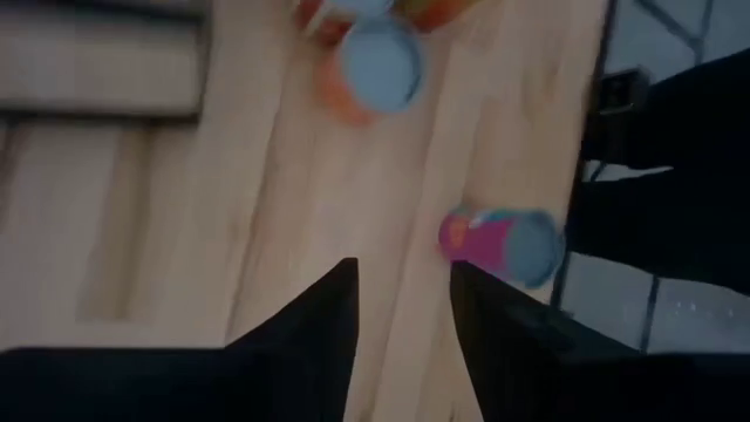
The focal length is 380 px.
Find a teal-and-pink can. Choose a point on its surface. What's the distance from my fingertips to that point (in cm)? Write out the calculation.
Where the fingertips would meet: at (412, 280), depth ≈ 11.0 cm
Teal-and-pink can: at (509, 240), depth ≈ 28.2 cm
Ahead = object depth - fingertip depth = 28.2 - 11.0 = 17.2 cm
Right of the fingertips ≈ 8.8 cm
Down from the fingertips ≈ 0.1 cm
Total distance = √(ahead² + right² + down²) = √(17.2² + 8.8² + 0.1²) = 19.3 cm
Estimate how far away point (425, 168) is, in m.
0.342
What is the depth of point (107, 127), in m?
0.235
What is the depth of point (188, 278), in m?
0.261
